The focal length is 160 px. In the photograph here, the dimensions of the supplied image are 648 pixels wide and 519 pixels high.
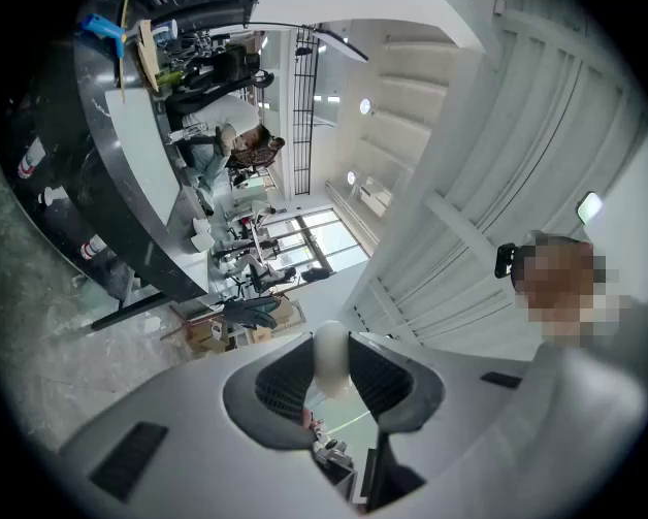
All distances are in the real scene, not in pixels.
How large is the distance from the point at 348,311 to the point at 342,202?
4.95m

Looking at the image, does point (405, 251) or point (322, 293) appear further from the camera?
point (322, 293)

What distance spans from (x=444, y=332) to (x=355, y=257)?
4.56m

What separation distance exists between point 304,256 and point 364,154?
5446 mm

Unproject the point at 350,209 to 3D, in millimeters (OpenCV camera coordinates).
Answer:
(1175, -2229, 6754)

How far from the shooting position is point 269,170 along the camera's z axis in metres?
7.57

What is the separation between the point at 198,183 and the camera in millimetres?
1235

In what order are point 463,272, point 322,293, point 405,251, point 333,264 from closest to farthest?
point 463,272 → point 405,251 → point 322,293 → point 333,264

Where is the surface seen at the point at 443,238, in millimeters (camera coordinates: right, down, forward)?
(1415, -245, 1574)

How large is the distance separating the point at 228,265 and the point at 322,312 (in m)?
2.94

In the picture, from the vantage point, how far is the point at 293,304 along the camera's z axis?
4.54 metres

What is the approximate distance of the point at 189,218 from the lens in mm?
570

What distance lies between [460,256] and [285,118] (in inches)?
270.17

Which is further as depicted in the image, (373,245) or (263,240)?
(373,245)

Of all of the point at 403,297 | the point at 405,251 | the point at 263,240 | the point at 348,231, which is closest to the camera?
the point at 405,251

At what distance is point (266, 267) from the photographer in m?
2.89

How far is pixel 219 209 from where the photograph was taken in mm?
3268

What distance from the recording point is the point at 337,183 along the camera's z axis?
312.00 inches

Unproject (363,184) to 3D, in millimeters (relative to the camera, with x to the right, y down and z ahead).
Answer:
(1567, -3002, 5732)

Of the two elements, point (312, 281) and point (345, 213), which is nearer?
point (312, 281)

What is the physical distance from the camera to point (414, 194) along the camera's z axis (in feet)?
4.84

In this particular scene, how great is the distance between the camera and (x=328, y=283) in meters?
5.10

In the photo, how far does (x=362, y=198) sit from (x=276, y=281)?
5189mm
